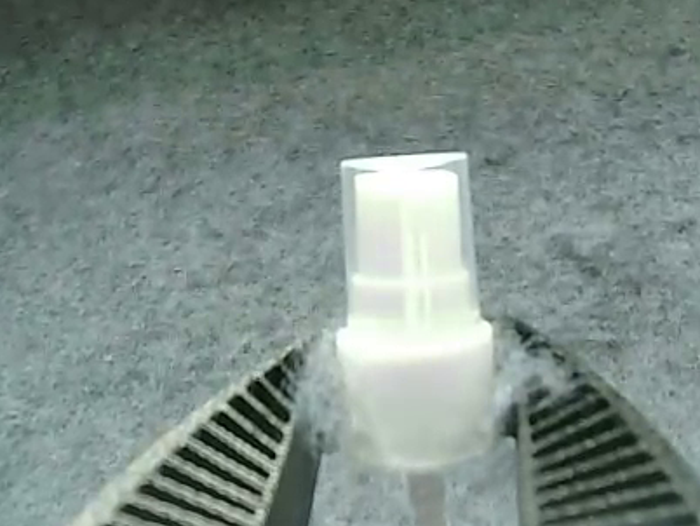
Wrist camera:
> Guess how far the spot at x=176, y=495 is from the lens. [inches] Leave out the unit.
4
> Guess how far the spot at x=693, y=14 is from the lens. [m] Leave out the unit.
0.32
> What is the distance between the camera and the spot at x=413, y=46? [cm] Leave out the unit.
33
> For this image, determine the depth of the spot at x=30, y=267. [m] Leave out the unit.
0.29
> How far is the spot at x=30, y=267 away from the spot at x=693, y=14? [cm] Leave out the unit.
28
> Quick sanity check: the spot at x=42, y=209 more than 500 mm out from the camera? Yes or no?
No.
